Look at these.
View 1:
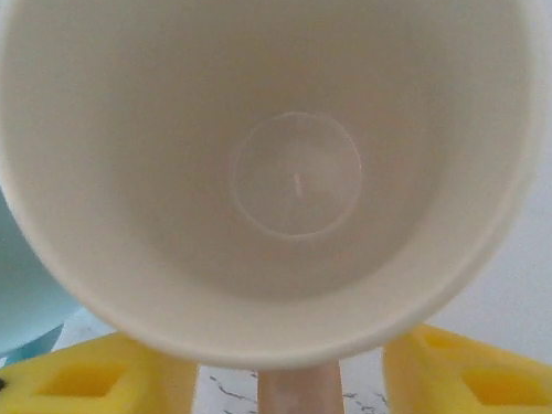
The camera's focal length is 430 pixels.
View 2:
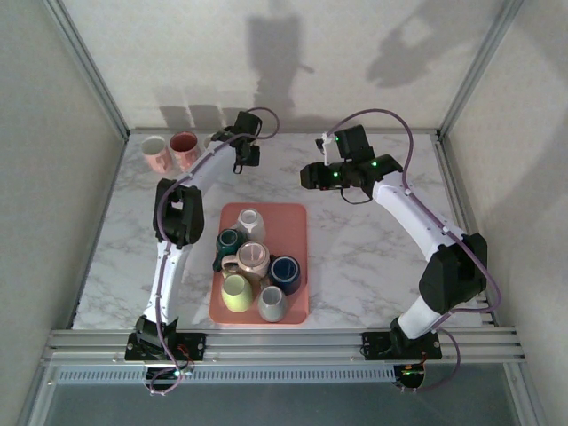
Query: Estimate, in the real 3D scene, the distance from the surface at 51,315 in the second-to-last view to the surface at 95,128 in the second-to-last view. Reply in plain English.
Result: I get 5.9 cm.
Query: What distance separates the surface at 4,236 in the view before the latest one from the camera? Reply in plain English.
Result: 8.7 cm or so.
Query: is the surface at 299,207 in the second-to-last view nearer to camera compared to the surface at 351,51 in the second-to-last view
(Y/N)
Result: N
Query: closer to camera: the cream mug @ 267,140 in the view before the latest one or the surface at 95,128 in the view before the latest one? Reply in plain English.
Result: The surface at 95,128 in the view before the latest one is closer to the camera.
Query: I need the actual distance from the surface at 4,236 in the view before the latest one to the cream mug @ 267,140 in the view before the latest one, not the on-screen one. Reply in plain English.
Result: Looks like 8.8 cm.
